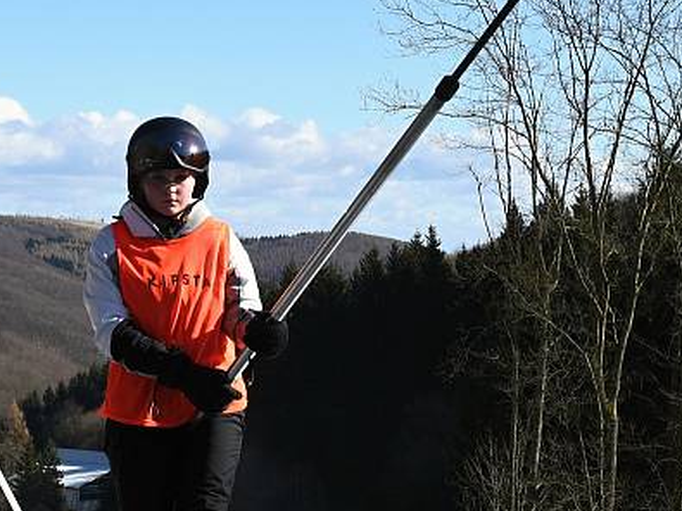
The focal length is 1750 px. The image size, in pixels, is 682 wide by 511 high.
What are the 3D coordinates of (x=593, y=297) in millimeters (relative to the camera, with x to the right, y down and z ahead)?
(3722, 629, 26247)

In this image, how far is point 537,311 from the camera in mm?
27528

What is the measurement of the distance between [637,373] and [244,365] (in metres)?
31.7

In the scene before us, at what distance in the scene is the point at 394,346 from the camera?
68063 millimetres

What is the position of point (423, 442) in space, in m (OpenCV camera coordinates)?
(3.08, 6.99, 65.57)

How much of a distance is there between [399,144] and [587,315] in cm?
2449

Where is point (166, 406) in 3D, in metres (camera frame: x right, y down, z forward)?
(-0.60, 0.52, 6.02)

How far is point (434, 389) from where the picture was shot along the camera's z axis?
6625 centimetres

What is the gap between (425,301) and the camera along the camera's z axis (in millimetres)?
66604

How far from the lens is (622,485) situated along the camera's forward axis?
111ft

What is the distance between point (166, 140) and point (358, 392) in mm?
63513

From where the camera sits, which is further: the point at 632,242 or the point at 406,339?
the point at 406,339

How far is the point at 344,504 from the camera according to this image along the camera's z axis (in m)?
72.0

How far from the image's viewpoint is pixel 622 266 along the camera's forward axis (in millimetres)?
34106

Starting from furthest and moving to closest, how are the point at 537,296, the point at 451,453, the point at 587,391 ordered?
the point at 451,453, the point at 587,391, the point at 537,296

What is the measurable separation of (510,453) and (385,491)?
131 ft

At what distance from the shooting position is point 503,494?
29848 mm

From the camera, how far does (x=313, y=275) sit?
19.1 feet

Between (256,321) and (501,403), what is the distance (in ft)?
104

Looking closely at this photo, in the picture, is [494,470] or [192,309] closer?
[192,309]

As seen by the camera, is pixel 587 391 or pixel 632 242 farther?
pixel 587 391

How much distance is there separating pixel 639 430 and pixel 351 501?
34.0m

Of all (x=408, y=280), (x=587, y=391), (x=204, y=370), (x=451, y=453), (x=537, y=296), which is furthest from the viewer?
(x=408, y=280)
